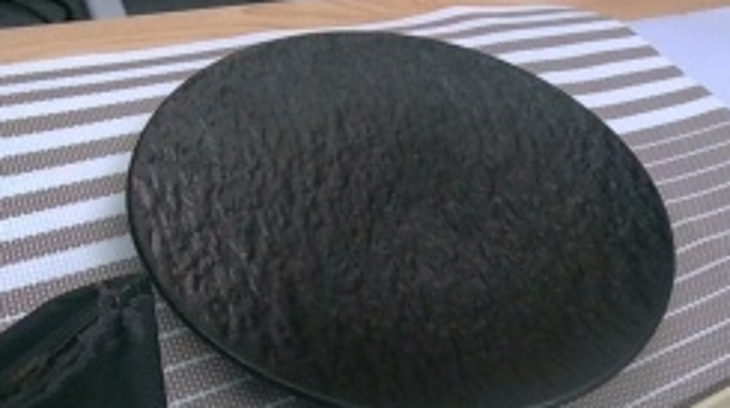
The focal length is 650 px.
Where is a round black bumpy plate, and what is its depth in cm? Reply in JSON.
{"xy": [400, 218], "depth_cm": 25.8}
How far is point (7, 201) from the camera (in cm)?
23.9
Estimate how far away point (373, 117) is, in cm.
29.1
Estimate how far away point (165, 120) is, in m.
0.249
